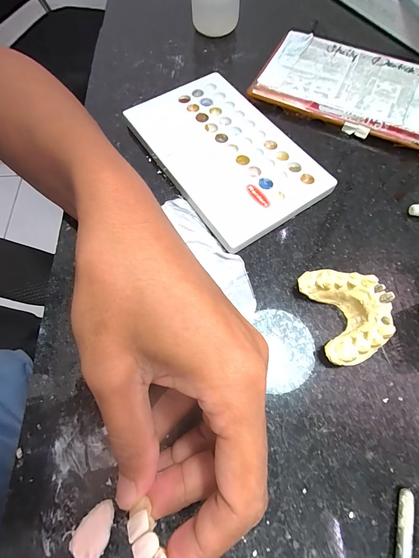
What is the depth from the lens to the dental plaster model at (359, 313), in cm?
15.7
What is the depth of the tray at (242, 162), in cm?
21.3
